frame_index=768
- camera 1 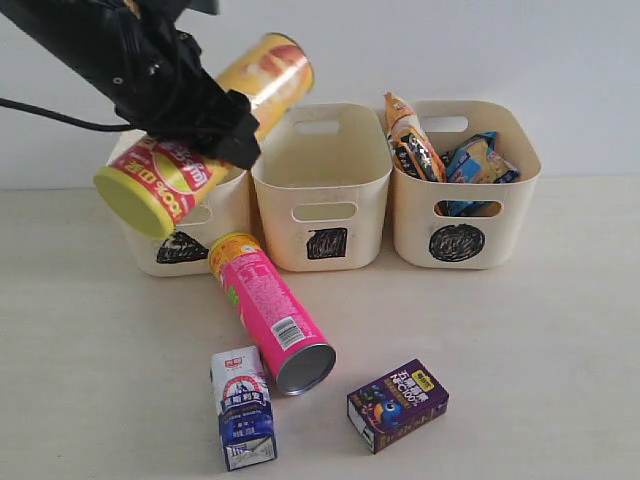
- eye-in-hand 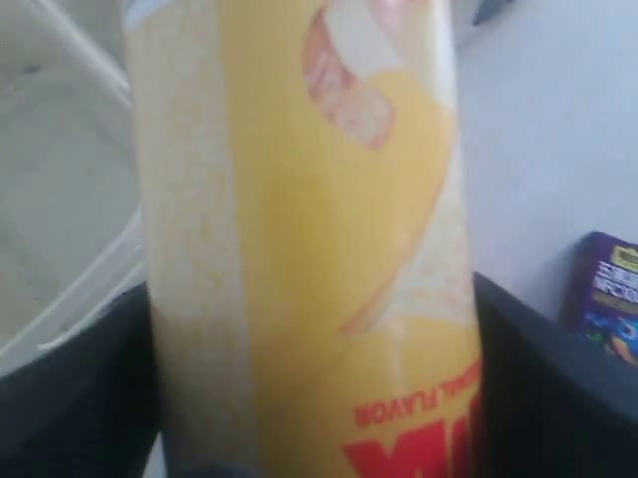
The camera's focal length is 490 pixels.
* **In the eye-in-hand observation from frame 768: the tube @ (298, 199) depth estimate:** 3 inches
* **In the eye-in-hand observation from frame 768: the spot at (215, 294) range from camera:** 3 inches
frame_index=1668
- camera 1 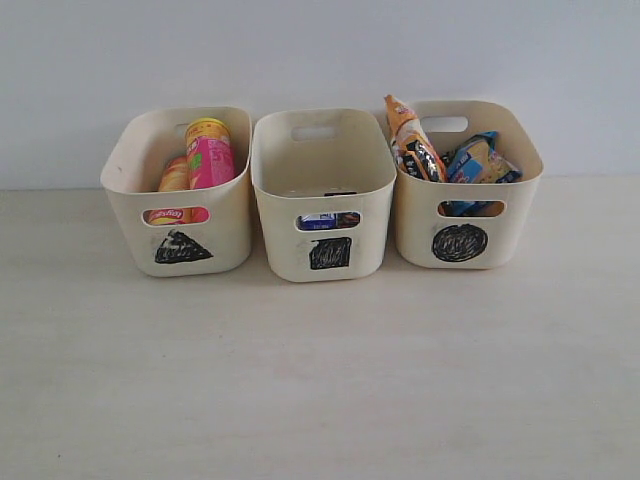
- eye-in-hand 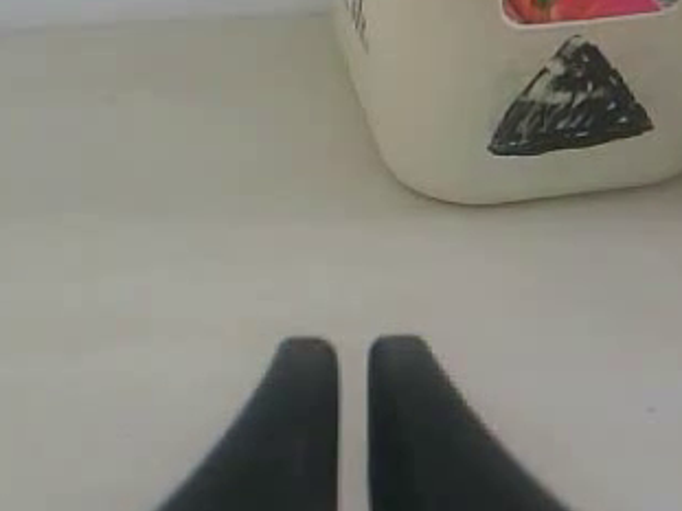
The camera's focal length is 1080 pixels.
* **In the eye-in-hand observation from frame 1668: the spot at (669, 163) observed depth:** 20 inches
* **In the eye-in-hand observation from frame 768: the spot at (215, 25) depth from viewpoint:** 3 inches
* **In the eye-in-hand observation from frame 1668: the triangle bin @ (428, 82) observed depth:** 18 inches
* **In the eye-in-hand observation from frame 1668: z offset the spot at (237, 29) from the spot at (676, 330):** 9 inches
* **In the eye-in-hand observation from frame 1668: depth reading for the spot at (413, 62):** 18 inches
